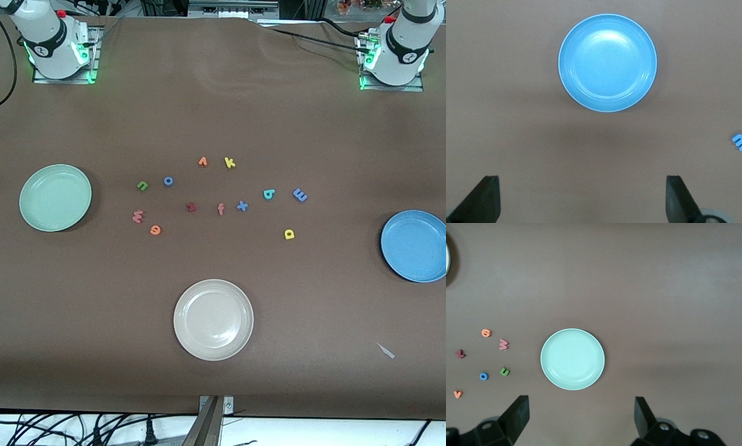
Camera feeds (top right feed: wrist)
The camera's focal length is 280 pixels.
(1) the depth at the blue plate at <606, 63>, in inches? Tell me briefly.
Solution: Seen from the camera, the blue plate at <606, 63> lies at a depth of 22.8 in.
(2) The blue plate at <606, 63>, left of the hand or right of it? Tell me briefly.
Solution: To line up with the blue plate at <606, 63>, the gripper must shift right.
